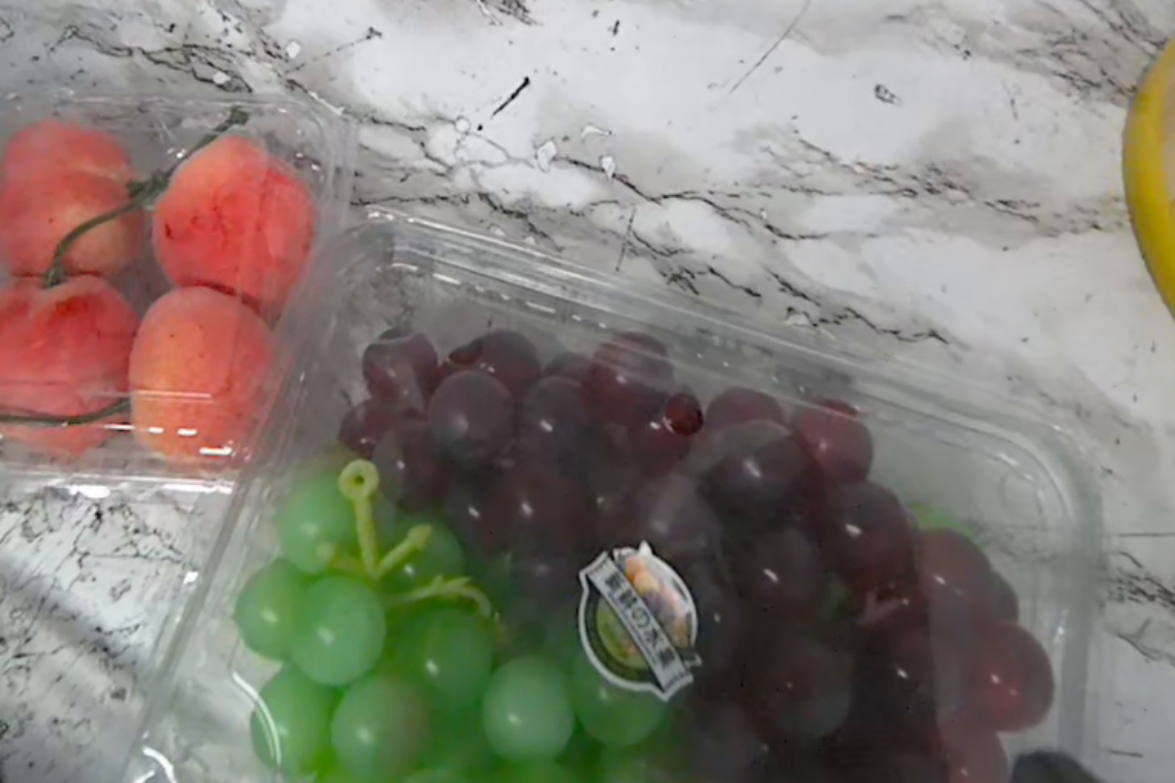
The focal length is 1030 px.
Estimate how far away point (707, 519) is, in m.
0.201
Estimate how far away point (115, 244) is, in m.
0.263
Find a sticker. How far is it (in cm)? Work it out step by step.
Position in the image: (635, 601)
Endpoints: (579, 621), (698, 621)
Size in pixels = 698 - 579 = 119 px
Real size ~ 2.1 cm
Distance from the camera = focal length * real size / size in pixels = 1030 * 2.1 / 119 = 18.2 cm
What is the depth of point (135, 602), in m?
0.260
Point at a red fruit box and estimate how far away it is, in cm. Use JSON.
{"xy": [143, 217], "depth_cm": 26.6}
